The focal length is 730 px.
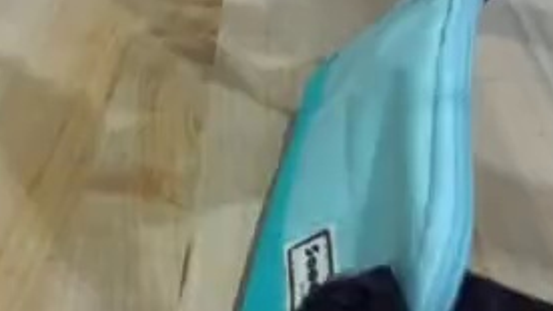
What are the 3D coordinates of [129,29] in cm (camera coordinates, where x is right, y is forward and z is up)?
(-8.0, 40.1, 6.8)

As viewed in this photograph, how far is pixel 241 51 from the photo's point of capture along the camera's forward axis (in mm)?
419

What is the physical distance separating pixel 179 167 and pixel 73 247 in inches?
2.77

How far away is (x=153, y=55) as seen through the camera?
1.276 feet

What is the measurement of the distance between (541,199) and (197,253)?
0.657 ft

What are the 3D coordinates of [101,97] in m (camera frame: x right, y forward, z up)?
(-0.083, 0.347, 0.027)

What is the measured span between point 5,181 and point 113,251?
54 millimetres

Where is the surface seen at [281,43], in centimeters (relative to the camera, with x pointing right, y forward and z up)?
(0.3, 43.8, 6.5)

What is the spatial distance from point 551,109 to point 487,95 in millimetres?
45

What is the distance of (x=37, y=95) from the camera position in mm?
335

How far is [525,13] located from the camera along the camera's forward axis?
0.586 metres

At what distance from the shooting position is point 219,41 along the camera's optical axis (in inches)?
16.51

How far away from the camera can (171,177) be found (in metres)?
0.316

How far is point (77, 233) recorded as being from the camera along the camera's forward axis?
0.904 ft

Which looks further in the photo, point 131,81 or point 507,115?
point 507,115

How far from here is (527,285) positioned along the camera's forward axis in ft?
1.082

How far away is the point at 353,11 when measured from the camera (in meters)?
0.500

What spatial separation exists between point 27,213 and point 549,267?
236 millimetres

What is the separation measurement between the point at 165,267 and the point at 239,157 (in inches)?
3.27
